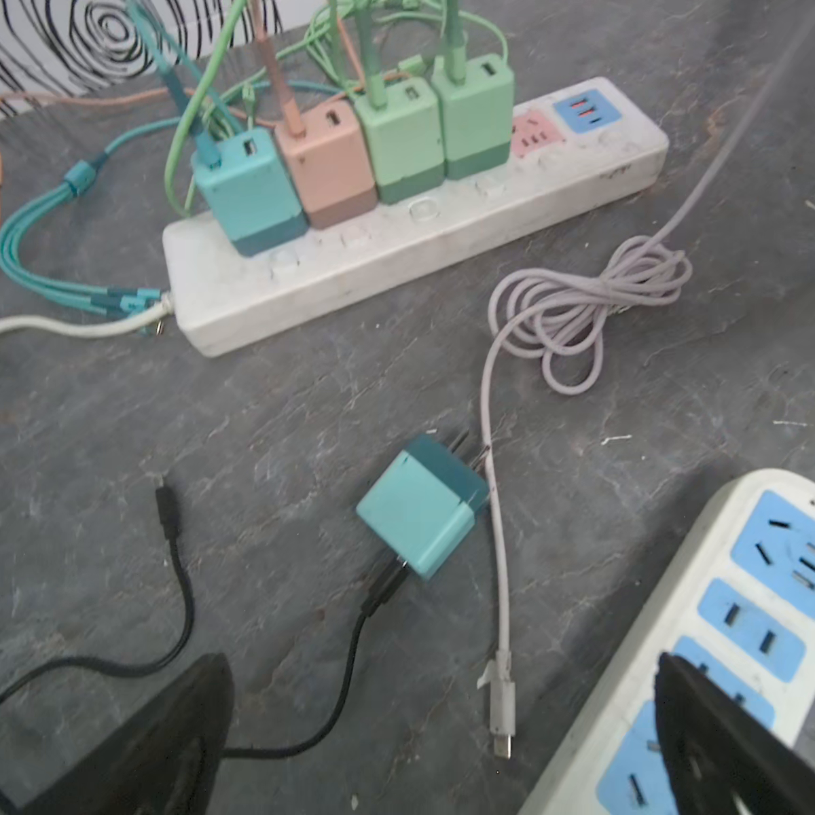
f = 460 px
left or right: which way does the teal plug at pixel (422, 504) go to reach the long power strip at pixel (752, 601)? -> right
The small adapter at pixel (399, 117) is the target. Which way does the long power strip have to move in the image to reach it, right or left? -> left
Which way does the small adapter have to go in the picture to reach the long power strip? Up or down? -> down
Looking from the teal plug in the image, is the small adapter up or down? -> up
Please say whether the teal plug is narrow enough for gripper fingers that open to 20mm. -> no
